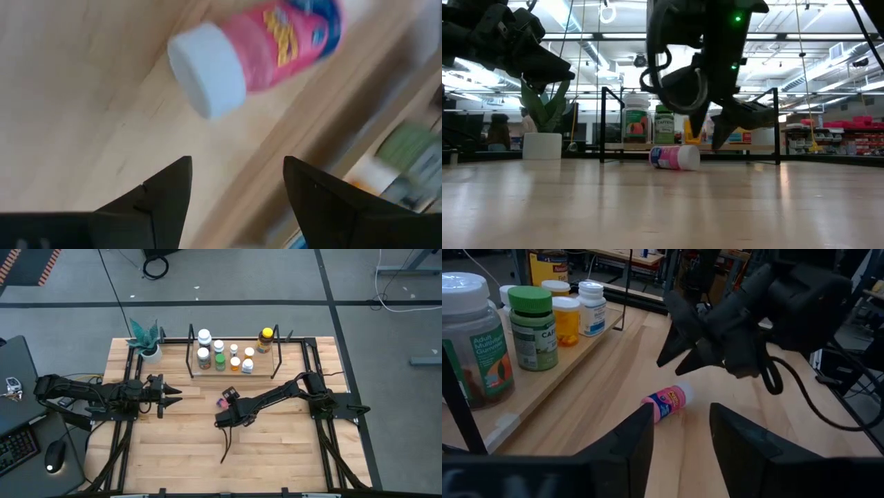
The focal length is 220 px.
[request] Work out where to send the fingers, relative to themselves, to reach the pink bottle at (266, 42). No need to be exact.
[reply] 7 mm right / 55 mm up / 5 mm back
